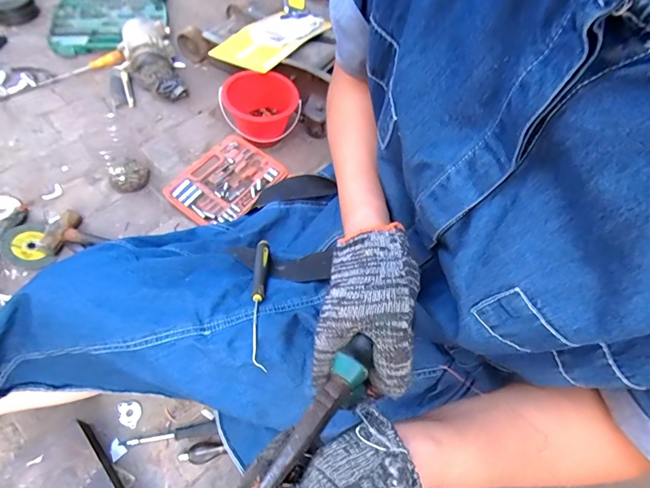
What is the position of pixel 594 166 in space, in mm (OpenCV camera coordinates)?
(114, -33, 163)

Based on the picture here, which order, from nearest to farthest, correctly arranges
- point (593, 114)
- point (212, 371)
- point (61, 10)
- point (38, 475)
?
point (593, 114)
point (212, 371)
point (38, 475)
point (61, 10)

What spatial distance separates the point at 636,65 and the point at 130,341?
0.414 m

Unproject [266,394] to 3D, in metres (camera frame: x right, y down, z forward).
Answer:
(-0.059, 0.152, 0.390)

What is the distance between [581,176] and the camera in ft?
0.560

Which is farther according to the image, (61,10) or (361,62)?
(61,10)

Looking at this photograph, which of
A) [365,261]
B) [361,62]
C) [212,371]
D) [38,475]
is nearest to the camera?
[365,261]

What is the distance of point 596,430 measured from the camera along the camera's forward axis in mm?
269

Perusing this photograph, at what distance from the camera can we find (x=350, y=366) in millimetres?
237

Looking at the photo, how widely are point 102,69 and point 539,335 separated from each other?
124.9 centimetres

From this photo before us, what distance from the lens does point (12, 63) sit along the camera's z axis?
986mm

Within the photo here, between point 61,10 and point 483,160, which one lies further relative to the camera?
point 61,10

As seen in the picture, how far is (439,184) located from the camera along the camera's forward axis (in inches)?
9.99

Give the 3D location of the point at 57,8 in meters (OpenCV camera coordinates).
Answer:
(-0.769, -0.678, 1.124)

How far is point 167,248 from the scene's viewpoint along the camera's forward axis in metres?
0.463

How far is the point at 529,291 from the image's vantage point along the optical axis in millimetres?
214

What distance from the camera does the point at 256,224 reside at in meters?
0.521

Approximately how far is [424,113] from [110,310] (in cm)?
33.6

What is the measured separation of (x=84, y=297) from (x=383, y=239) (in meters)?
0.301

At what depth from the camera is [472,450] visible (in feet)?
0.758

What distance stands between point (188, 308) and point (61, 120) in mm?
842

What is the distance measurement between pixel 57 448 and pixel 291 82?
91.2 cm

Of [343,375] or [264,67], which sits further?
[264,67]
